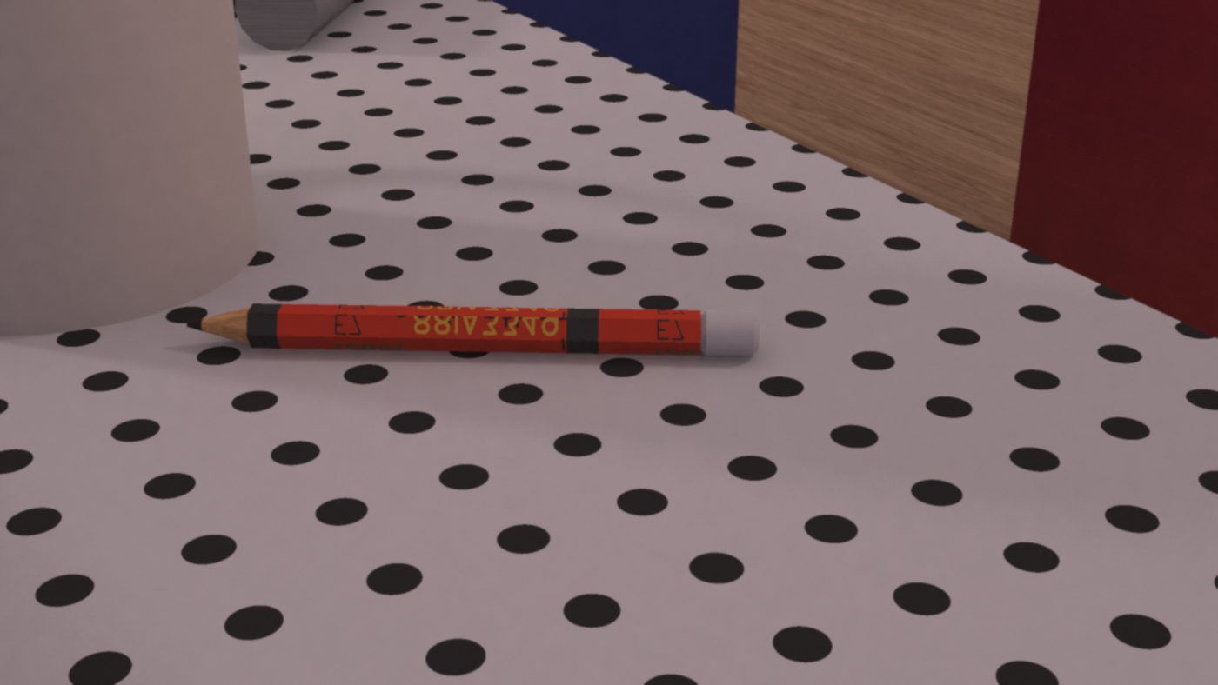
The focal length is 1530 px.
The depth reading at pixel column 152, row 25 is 0.290 meters.
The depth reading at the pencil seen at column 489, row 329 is 0.290 meters.
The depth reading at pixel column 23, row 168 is 0.287 meters.
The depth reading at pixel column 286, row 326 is 0.291 meters.
